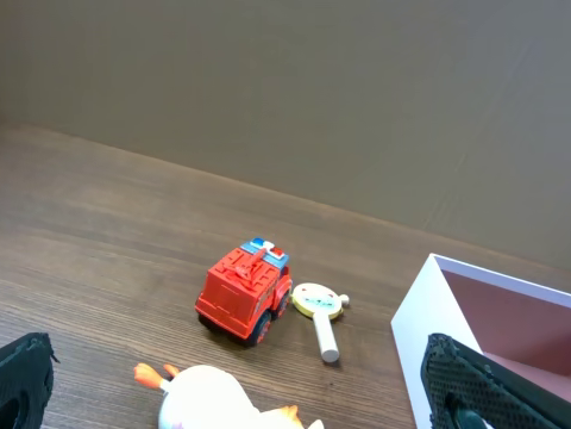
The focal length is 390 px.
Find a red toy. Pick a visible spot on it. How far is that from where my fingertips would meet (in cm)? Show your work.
Where the fingertips would meet: at (236, 352), depth ≈ 9.5 cm
Red toy: at (243, 298), depth ≈ 29.8 cm
Ahead = object depth - fingertip depth = 29.8 - 9.5 = 20.3 cm
Right of the fingertips ≈ 0.3 cm
Down from the fingertips ≈ 3.0 cm
Straight-line distance = sqrt(ahead^2 + right^2 + down^2) = sqrt(20.3^2 + 0.3^2 + 3.0^2) = 20.5 cm
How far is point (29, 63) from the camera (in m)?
0.587
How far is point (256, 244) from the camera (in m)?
0.344
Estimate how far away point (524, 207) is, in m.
0.588
